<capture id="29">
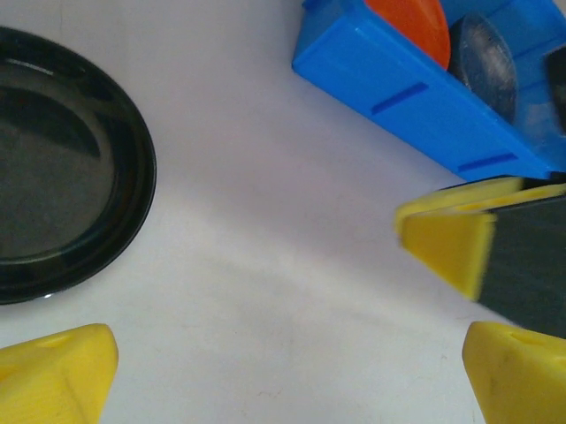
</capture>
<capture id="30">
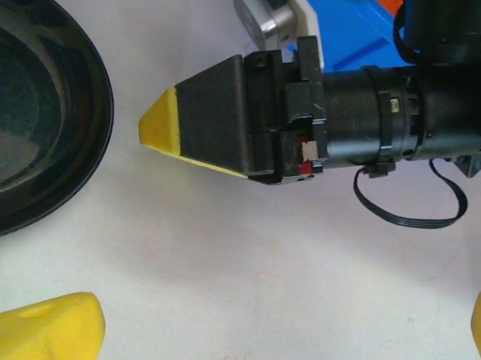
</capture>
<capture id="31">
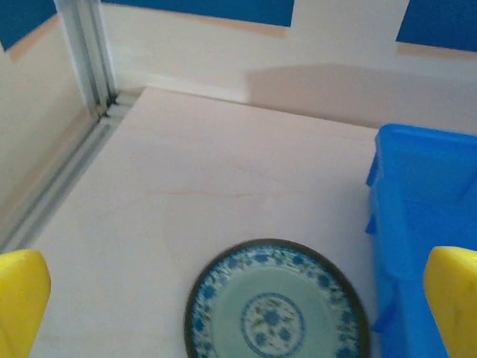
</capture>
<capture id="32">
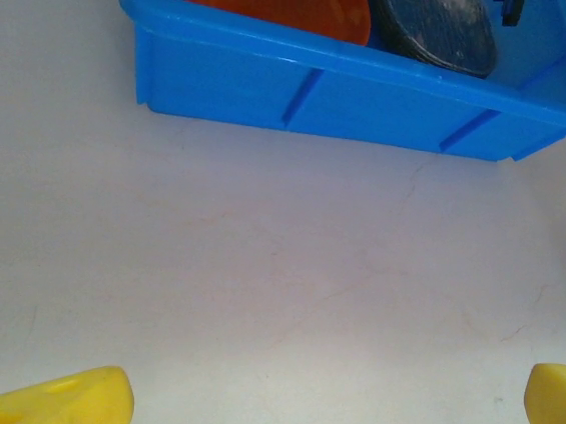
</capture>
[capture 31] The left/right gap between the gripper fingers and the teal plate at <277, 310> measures 4 cm to the right.
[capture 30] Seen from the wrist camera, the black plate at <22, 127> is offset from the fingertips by 14 cm to the left.
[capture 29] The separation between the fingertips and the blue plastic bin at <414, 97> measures 27 cm.
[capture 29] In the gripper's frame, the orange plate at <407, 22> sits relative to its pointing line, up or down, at 9 cm up.
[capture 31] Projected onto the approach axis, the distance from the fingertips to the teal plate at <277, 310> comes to 15 cm.
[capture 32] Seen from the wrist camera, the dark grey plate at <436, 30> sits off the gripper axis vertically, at 9 cm up.
